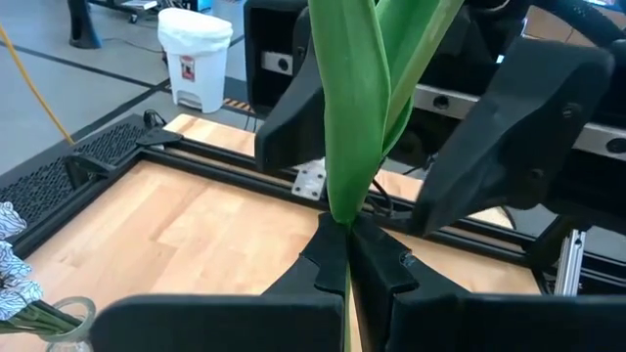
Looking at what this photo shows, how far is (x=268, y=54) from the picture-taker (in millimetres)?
164

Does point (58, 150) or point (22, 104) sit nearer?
point (58, 150)

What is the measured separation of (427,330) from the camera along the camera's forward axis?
1.71 inches

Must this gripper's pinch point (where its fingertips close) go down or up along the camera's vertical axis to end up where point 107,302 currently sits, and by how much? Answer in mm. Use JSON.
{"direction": "down", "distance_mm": 127}

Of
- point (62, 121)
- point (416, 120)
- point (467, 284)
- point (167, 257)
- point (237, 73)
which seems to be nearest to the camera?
point (416, 120)

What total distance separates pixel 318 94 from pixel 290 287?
0.07 metres

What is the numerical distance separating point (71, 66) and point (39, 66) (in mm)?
209

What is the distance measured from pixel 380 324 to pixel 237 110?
2583mm

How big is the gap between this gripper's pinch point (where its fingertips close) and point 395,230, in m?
0.47

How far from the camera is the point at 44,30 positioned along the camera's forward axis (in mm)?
3006

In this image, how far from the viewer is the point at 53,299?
359mm

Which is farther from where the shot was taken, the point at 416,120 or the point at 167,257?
the point at 167,257

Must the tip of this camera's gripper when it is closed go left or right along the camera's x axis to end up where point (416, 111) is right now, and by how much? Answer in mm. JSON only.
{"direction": "right", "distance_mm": 35}

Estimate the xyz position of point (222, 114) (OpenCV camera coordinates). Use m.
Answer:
(-0.715, -0.493, 2.436)

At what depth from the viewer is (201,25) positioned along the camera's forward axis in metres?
2.10

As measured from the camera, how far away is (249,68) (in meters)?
0.17

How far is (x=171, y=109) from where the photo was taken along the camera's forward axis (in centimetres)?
241.7

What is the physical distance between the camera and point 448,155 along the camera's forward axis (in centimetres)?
8.1

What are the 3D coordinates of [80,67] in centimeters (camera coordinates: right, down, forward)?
(-196.5, -92.9, 262.4)

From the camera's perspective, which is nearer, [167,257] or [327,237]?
[327,237]

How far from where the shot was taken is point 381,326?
65 millimetres

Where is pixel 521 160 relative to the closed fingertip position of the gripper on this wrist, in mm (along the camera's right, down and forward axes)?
(62, -25, 1)

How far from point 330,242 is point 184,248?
0.42m

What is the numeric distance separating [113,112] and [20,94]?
0.59m

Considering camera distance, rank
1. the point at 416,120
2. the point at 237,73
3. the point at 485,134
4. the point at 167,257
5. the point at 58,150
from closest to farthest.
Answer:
1. the point at 485,134
2. the point at 416,120
3. the point at 167,257
4. the point at 58,150
5. the point at 237,73

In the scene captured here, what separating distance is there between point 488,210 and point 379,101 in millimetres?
644

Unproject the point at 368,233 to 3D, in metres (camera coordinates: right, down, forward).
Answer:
(0.015, 0.015, 0.088)
